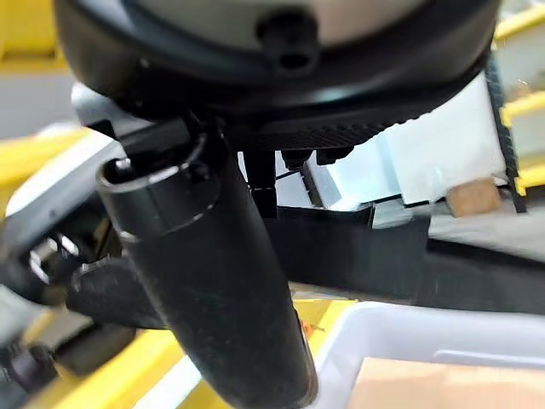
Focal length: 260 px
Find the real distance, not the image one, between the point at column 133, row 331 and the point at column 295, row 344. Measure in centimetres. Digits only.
59
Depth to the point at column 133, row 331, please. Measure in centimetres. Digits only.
55
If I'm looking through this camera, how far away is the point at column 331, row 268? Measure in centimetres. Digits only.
10
